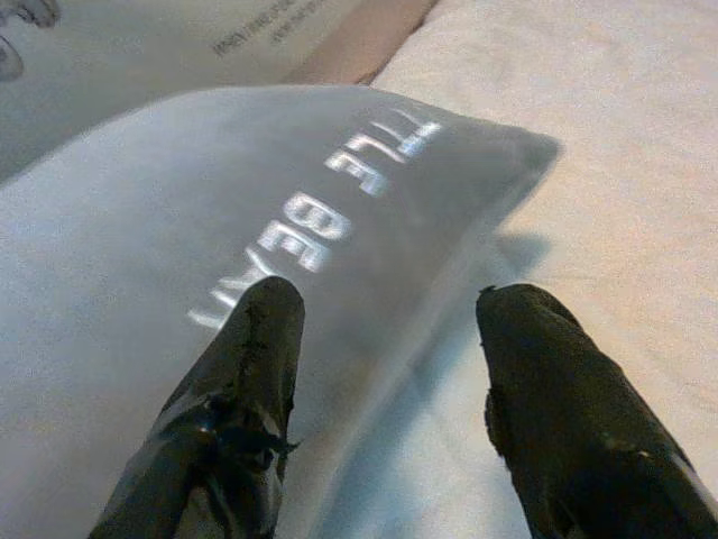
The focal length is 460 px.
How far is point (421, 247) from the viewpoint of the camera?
18.9cm

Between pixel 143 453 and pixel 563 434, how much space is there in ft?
0.19

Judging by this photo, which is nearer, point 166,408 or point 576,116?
point 166,408

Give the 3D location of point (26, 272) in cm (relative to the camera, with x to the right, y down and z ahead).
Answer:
(-10.6, 0.3, 14.5)

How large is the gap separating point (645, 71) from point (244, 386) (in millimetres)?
495

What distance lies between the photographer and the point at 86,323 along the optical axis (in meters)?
0.14

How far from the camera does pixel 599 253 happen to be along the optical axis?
0.28 m

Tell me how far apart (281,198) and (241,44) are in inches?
13.51

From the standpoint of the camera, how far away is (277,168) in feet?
0.59

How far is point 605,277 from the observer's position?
26.6 centimetres

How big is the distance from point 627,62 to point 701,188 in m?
0.21

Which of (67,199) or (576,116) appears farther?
(576,116)

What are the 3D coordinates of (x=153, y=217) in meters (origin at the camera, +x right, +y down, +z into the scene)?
(-0.073, -0.016, 0.161)

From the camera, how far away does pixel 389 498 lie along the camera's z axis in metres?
0.20

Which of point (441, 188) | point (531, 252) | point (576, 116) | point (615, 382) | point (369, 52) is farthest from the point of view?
point (369, 52)

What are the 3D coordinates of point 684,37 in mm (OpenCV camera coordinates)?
(322, -221, 448)

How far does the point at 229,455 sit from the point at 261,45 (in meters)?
0.48

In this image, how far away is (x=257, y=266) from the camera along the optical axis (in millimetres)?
155

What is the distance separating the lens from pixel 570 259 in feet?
0.92

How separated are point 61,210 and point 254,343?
13.2 centimetres

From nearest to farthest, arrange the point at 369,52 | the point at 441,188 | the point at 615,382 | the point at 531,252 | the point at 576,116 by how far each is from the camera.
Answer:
the point at 615,382 → the point at 441,188 → the point at 531,252 → the point at 576,116 → the point at 369,52

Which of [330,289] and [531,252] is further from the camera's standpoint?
[531,252]

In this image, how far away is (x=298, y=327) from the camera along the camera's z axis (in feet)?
0.32
